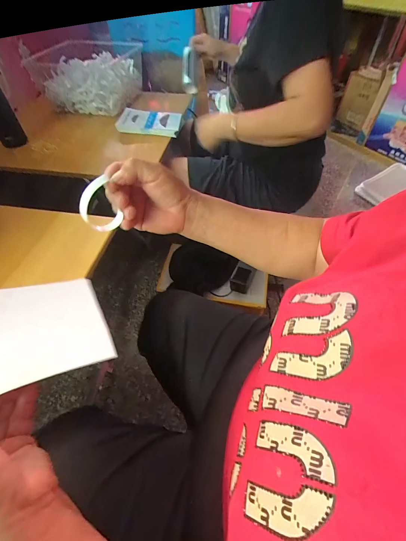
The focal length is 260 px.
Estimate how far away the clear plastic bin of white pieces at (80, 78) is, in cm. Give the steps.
Endpoints: (22, 64), (141, 64)
True size: about 39.3 cm
Size in pixels = 141 - 22 = 119 px
Distance from the camera = focal length * true size / size in pixels = 260 * 39.3 / 119 = 85.9 cm
